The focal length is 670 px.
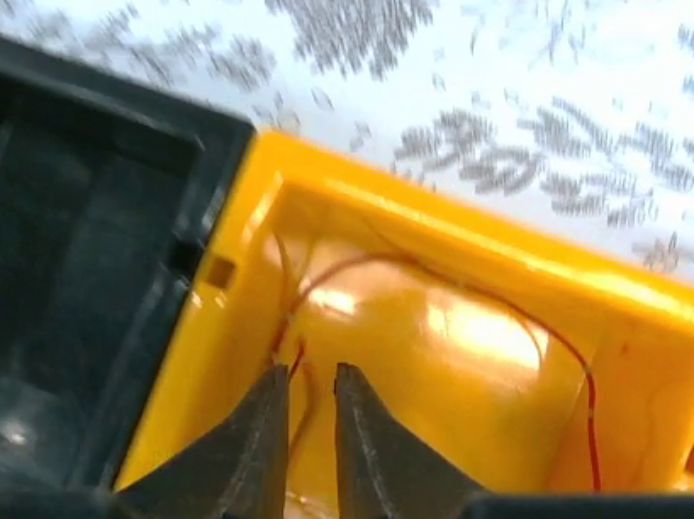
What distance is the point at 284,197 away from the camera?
15.4cm

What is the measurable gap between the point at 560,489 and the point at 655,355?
63mm

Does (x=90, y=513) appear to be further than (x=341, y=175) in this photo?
No

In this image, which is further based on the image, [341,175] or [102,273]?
[102,273]

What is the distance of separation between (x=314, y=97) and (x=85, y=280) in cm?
10.2

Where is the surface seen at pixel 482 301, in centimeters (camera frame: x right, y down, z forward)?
(4.4, 1.4, 22.0)

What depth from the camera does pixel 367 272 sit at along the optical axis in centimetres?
22.2

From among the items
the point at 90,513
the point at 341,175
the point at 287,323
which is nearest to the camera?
the point at 90,513

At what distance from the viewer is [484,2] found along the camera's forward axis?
23.3cm

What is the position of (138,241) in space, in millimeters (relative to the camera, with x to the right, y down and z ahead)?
(-73, -6, 230)

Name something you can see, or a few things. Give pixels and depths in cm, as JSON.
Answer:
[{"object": "yellow bin", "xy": [657, 340], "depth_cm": 15.3}]

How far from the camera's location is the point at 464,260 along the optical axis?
170mm

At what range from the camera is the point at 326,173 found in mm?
151

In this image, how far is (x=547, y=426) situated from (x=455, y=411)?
0.030 meters

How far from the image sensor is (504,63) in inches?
9.08

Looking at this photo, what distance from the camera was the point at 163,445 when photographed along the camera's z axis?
146 millimetres

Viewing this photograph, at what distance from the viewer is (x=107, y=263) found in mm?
230
